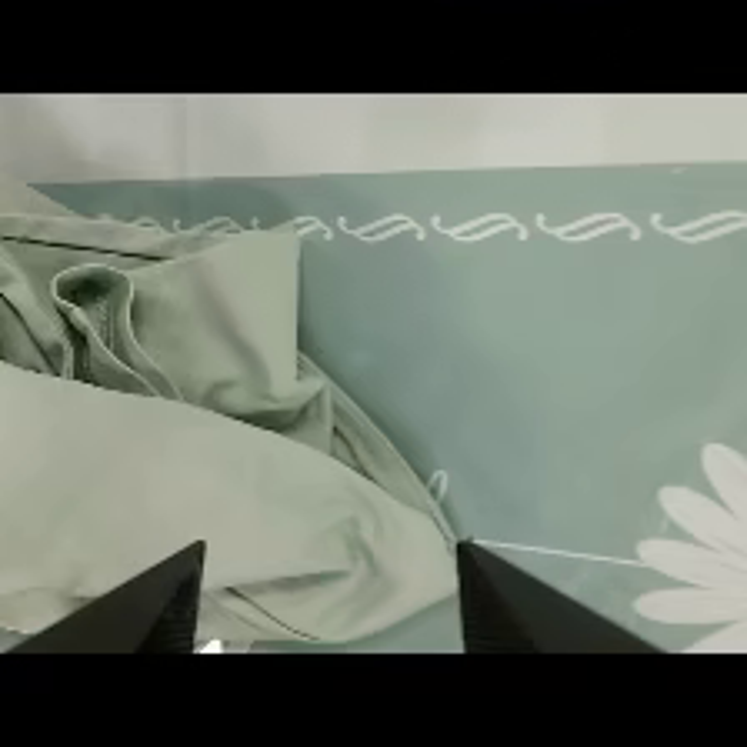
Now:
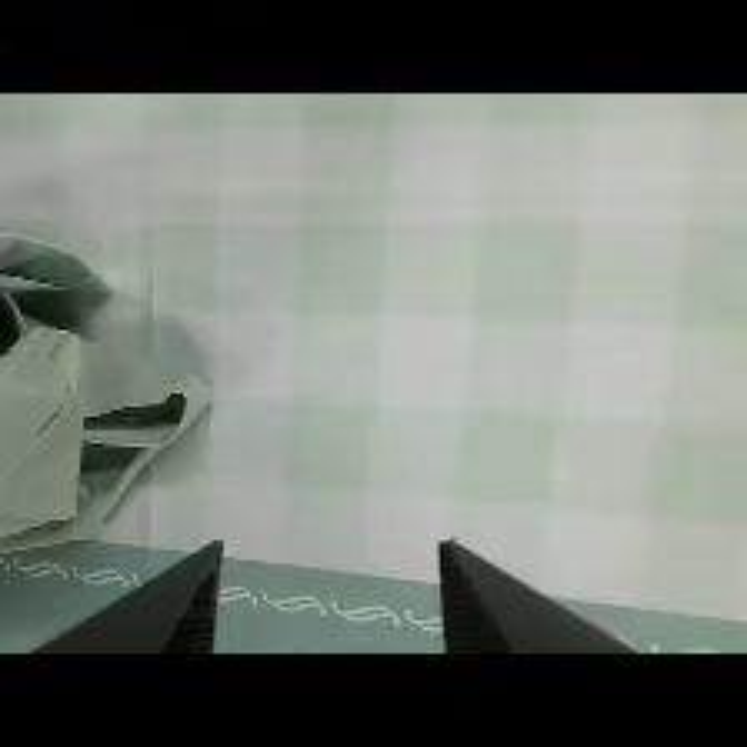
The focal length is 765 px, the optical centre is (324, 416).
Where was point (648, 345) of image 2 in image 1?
out of view
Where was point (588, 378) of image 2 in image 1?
out of view
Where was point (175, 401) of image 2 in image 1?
out of view
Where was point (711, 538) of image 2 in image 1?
out of view
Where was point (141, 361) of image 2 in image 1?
out of view
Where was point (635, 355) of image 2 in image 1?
out of view
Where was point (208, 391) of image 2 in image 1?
out of view
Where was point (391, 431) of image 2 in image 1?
out of view
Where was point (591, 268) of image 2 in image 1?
out of view
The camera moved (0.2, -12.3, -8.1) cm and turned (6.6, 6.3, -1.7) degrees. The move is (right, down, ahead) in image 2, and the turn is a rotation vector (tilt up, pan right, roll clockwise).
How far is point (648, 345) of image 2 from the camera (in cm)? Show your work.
In image 1: out of view, so can't triangulate
Estimated depth: about 30.9 cm
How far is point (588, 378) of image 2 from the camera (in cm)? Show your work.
In image 1: out of view, so can't triangulate
Estimated depth: about 31.7 cm
